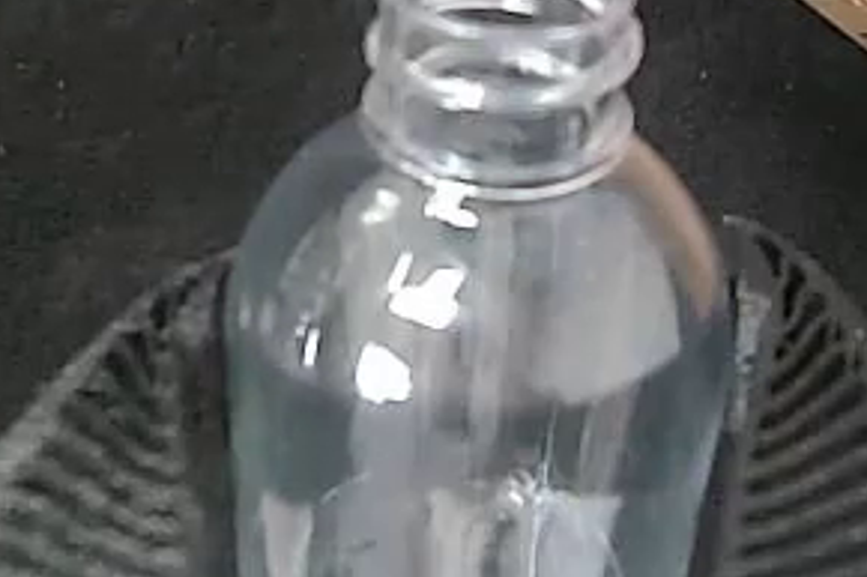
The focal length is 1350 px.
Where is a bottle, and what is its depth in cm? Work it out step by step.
Location: (482, 303)
Opposite edges: (231, 381), (724, 381)
Apparent span = 724 − 231 = 493 px
Actual span ≈ 4.2 cm
Distance from the camera = focal length × actual span ÷ apparent span = 1350 × 4.2 ÷ 493 = 11.5 cm
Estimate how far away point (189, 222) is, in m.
0.21
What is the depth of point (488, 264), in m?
0.11
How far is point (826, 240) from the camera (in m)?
0.20
